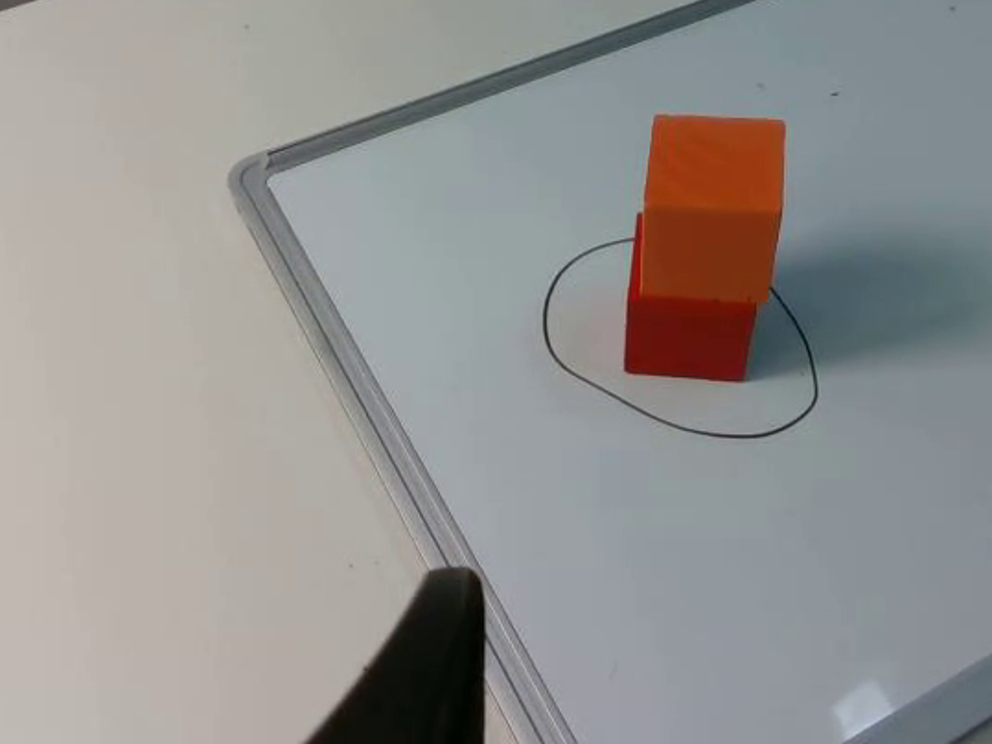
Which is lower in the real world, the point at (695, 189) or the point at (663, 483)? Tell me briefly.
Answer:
Of the point at (695, 189) and the point at (663, 483), the point at (663, 483) is lower.
